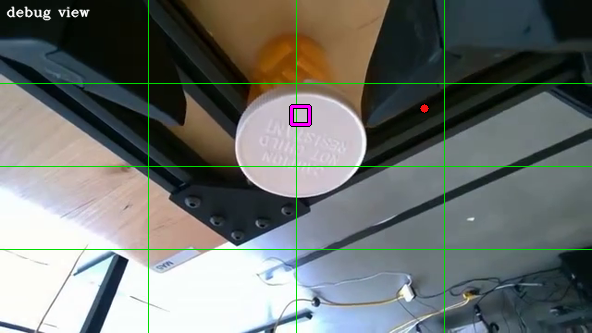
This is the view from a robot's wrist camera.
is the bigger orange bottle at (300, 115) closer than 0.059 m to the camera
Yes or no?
No

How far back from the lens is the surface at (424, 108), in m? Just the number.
0.161

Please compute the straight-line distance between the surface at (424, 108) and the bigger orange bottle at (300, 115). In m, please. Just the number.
0.099

